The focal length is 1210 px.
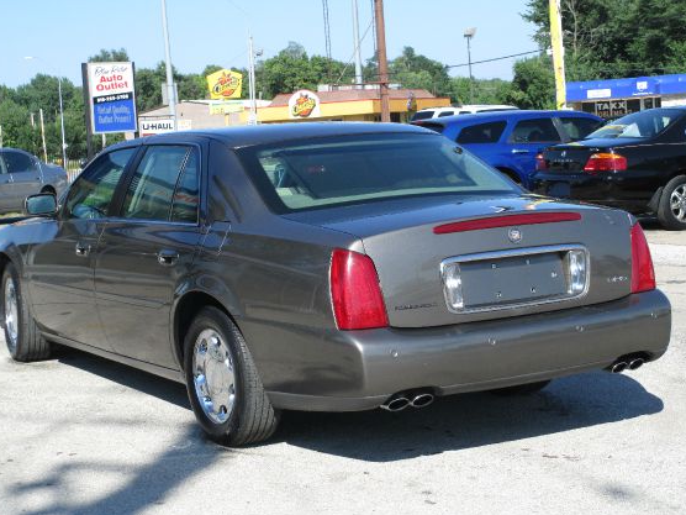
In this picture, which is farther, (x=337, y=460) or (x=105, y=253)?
(x=105, y=253)

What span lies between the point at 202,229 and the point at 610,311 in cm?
192

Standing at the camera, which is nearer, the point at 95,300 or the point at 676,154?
the point at 95,300

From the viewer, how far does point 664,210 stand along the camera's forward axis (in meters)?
14.4

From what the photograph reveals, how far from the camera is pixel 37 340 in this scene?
7880mm

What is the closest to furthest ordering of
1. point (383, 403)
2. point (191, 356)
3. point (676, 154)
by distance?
point (383, 403) < point (191, 356) < point (676, 154)

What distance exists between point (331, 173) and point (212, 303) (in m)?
0.83

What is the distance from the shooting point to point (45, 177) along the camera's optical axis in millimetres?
26330

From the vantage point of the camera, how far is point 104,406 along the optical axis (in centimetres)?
665

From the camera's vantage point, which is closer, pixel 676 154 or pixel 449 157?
pixel 449 157

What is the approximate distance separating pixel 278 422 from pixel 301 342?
65 cm

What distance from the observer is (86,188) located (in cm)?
724

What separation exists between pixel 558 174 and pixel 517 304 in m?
9.87

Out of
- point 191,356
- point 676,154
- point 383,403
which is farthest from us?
point 676,154

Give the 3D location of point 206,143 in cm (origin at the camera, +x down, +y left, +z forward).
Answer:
(-57, 68, 600)

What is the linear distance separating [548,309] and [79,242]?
2.98 metres

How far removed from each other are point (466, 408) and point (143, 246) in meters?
1.85

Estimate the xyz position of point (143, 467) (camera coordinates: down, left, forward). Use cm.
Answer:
(93, 88, 532)

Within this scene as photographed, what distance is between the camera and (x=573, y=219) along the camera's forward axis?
208 inches

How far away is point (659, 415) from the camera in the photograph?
5.84 metres

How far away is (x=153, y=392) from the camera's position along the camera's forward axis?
7016mm

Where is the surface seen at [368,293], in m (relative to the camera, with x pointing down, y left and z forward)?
(0.14, -0.10, 4.82)

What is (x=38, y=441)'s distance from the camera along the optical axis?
19.4 ft
